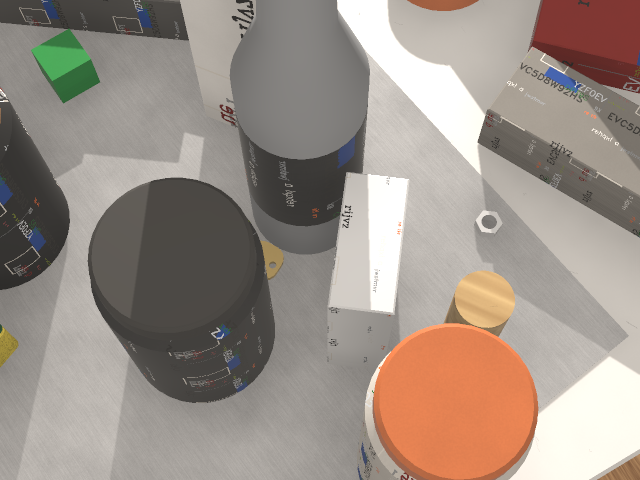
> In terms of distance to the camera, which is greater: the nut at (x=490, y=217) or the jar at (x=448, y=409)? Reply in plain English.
Seen from the camera, of the nut at (x=490, y=217) and the jar at (x=448, y=409) the further one is the nut.
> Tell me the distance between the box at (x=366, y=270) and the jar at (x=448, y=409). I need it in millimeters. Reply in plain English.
The real-world distance between the box at (x=366, y=270) and the jar at (x=448, y=409) is approximately 85 mm.
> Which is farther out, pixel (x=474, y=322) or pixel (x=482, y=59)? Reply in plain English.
Given pixel (x=474, y=322) and pixel (x=482, y=59), the farther one from the lens is pixel (x=482, y=59).
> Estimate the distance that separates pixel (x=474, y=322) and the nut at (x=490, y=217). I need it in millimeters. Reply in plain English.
Measured in 3D, the distance from pixel (x=474, y=322) to the nut at (x=490, y=217) is 116 mm.
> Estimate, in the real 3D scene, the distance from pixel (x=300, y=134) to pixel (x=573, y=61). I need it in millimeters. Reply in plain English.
As the crow flies, pixel (x=300, y=134) to pixel (x=573, y=61) is 225 mm.
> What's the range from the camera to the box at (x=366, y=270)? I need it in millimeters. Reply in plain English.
The estimated depth of the box at (x=366, y=270) from the camera is 431 mm.
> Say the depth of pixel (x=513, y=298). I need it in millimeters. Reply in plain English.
Pixel (x=513, y=298) has a depth from the camera of 444 mm.
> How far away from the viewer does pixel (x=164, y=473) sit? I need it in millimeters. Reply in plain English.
Pixel (x=164, y=473) lies at roughly 494 mm from the camera.
